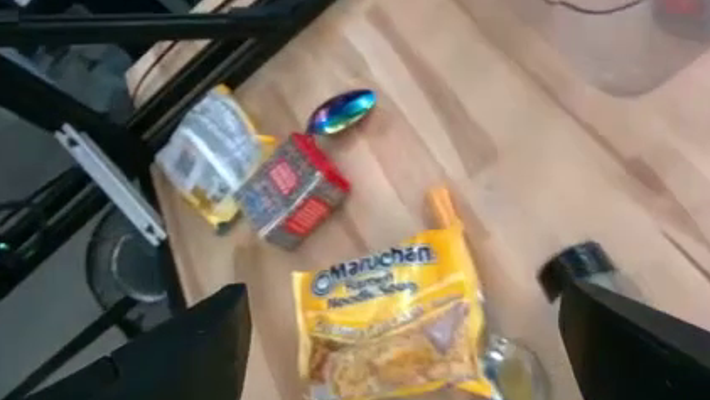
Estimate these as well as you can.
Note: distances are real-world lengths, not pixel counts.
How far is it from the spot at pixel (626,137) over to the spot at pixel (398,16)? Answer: 25.6 cm
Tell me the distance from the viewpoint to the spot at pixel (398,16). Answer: 53.9 cm
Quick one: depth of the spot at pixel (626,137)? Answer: 37.8 cm
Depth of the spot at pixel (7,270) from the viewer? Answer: 68.4 cm
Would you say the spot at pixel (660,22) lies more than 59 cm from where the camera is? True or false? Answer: false
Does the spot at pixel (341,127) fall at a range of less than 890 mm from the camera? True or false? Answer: true
